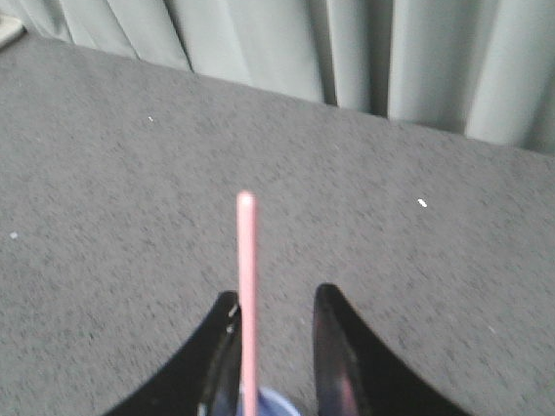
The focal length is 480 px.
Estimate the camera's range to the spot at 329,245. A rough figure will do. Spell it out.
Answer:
Seventeen inches.
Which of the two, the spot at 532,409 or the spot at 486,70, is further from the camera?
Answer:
The spot at 486,70.
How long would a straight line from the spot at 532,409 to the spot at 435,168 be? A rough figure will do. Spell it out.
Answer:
Nine inches.
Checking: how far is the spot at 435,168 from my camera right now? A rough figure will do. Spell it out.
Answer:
Eighteen inches.
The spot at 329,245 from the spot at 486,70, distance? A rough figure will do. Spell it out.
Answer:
Eight inches.
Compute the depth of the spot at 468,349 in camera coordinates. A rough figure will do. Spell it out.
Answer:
Fourteen inches.
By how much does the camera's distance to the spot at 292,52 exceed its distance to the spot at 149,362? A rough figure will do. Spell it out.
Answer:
Six inches.
